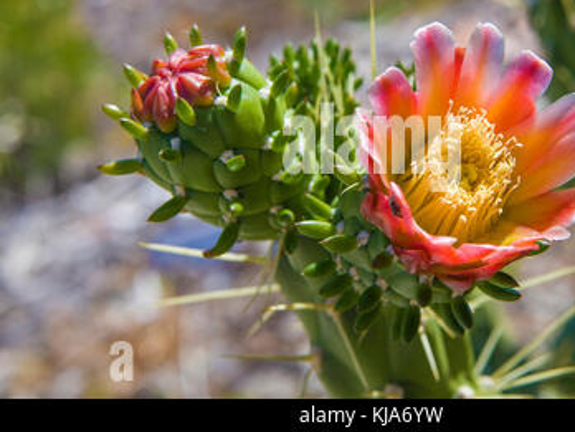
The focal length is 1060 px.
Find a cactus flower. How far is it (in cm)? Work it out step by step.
Pixel: (488, 159)
Opposite edges: (461, 292), (484, 24)
Span in the image = sqrt((484 - 461)^2 + (292 - 24)^2) = 269 px
Actual span ≈ 6.1 cm
Distance from the camera = focal length * actual span / span in the image = 1060 * 6.1 / 269 = 24.0 cm
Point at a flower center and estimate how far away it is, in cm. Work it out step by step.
Pixel: (461, 177)
Opposite edges: (437, 234), (486, 118)
Span in the image = sqrt((486 - 437)^2 + (234 - 118)^2) = 126 px
Actual span ≈ 2.9 cm
Distance from the camera = focal length * actual span / span in the image = 1060 * 2.9 / 126 = 24.4 cm
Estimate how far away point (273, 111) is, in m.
0.254
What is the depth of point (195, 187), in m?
0.254
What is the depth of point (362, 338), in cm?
28.5
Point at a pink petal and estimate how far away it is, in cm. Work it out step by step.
Pixel: (435, 67)
Opposite edges: (432, 24), (438, 115)
Span in the image = sqrt((438 - 432)^2 + (115 - 24)^2) = 91 px
Actual span ≈ 2.1 cm
Distance from the camera = focal length * actual span / span in the image = 1060 * 2.1 / 91 = 24.5 cm
